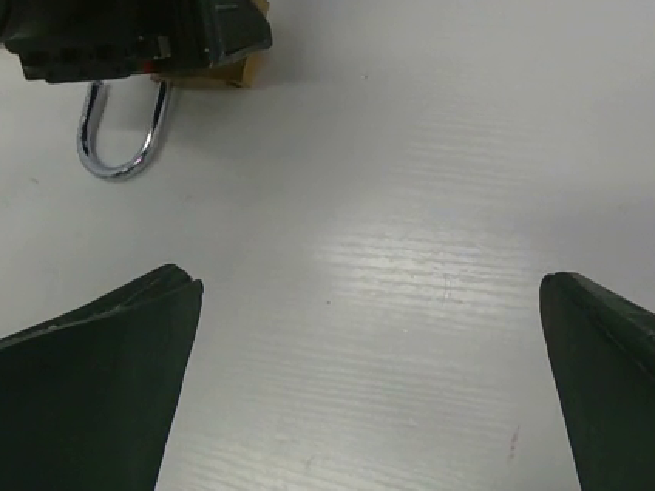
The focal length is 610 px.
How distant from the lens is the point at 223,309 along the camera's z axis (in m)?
0.319

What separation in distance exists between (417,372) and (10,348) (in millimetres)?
212

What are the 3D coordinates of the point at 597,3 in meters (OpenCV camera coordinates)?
(0.134, -0.120, 0.283)

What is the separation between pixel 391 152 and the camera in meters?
0.304

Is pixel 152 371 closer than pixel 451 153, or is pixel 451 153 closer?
pixel 152 371

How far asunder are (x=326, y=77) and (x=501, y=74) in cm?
9.3

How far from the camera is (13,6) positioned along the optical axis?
211mm

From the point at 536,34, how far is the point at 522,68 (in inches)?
0.77

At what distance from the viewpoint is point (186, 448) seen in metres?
0.311

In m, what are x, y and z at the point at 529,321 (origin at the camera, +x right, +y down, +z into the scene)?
(0.091, 0.034, 0.268)

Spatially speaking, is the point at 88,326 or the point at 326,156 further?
the point at 326,156

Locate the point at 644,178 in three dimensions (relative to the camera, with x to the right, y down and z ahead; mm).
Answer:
(144, -30, 262)

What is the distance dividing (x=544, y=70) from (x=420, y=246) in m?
0.106

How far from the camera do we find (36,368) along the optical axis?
0.280 feet

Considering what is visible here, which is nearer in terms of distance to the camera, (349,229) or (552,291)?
(552,291)

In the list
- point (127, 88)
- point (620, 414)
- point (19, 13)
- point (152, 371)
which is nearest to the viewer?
point (620, 414)

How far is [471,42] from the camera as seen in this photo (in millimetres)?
301

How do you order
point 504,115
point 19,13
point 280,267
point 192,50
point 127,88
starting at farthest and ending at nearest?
point 127,88
point 280,267
point 504,115
point 192,50
point 19,13

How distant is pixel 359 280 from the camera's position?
298mm

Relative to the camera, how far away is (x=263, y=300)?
0.312 m

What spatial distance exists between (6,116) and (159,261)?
0.508 ft

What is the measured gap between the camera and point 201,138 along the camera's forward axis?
1.125ft

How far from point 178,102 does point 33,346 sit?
28.1 centimetres
